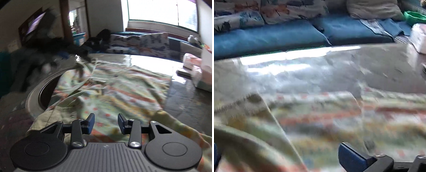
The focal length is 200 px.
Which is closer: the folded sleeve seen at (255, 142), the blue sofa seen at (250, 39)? the folded sleeve
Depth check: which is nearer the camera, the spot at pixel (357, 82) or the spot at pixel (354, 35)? the spot at pixel (357, 82)
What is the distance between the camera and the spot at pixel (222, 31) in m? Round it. 1.3m
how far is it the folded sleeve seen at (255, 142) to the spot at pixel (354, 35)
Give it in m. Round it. 1.3m
